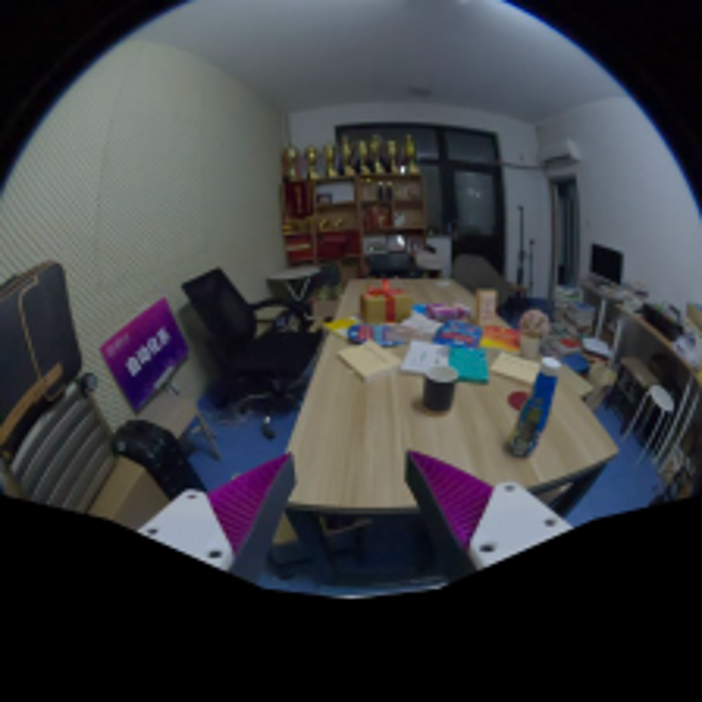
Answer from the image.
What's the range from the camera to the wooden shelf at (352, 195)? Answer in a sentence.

The wooden shelf at (352, 195) appears at a camera distance of 308.3 cm.

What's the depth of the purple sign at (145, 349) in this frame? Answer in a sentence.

The scene depth at the purple sign at (145, 349) is 118.3 cm.

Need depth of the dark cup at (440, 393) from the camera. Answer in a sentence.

The scene depth at the dark cup at (440, 393) is 60.0 cm.

